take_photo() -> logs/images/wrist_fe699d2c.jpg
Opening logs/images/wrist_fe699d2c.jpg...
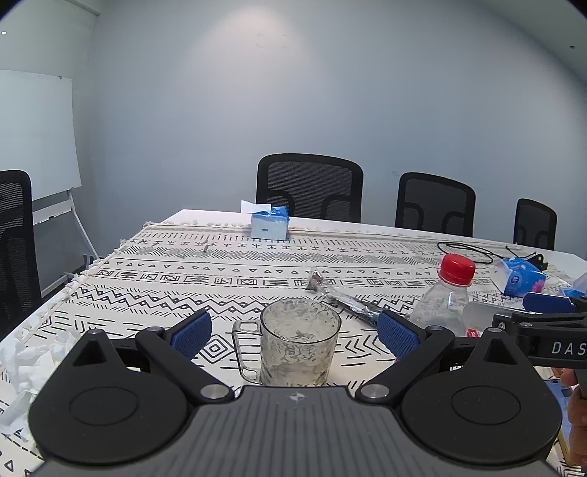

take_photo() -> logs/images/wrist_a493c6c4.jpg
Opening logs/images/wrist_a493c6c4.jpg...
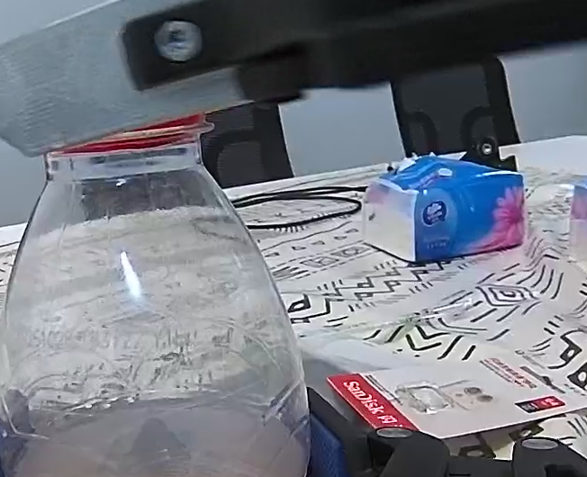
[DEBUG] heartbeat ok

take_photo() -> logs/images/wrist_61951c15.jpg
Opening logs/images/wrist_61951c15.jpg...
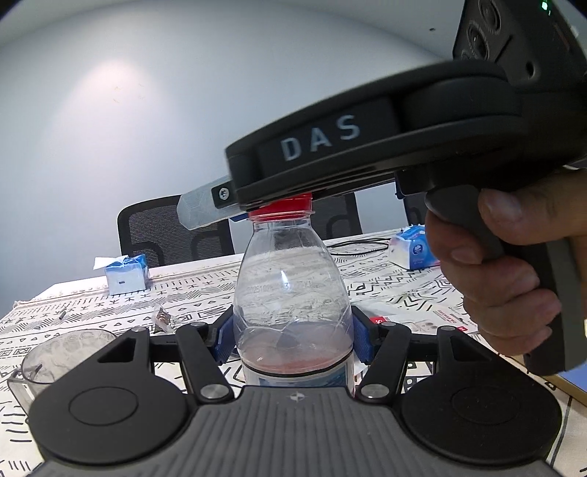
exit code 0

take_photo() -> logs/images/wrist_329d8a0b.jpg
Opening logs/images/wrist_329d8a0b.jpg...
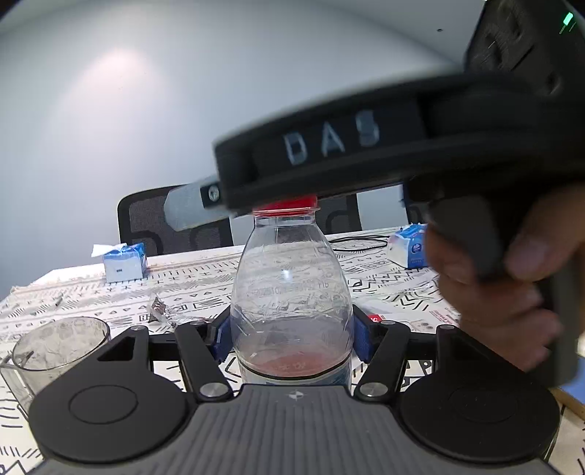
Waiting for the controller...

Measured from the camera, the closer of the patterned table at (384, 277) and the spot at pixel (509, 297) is the spot at pixel (509, 297).
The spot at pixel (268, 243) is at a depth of 12 cm.
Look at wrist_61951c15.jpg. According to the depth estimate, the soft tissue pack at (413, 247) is 56 cm from the camera.
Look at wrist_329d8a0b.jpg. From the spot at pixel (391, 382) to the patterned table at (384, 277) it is 47 cm.
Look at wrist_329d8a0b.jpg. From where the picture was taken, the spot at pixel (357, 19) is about 162 cm away.
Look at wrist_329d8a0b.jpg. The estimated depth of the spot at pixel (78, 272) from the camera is 56 cm.
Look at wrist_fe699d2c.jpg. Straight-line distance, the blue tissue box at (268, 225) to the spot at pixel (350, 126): 123 cm.
